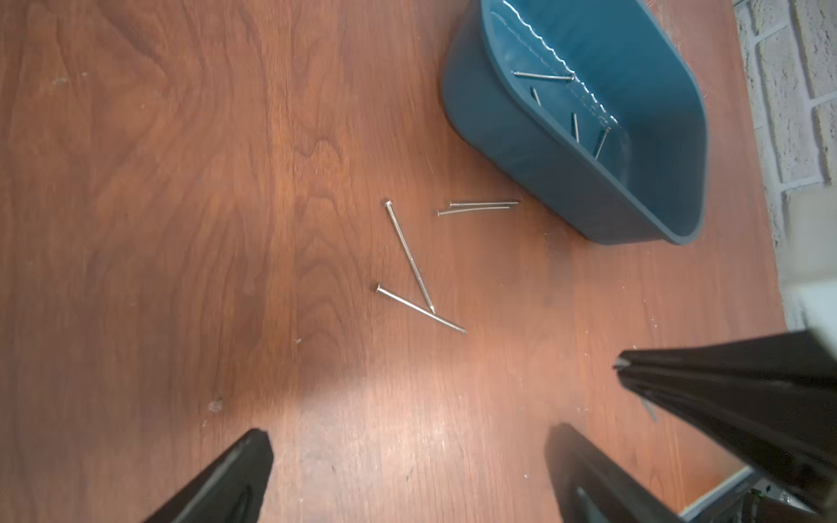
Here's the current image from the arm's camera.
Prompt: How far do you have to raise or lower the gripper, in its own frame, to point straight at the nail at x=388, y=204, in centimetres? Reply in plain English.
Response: In the gripper's frame, the vertical correction needed to align with the nail at x=388, y=204 is 3.6 cm up.

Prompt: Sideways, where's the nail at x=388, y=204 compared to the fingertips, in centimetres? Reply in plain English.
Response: Laterally, the nail at x=388, y=204 lies away from the gripper tips by 1.6 cm left.

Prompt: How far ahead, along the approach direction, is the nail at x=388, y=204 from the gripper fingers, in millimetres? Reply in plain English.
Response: The forward distance from the fingertips along the approach axis to the nail at x=388, y=204 is 122 mm.

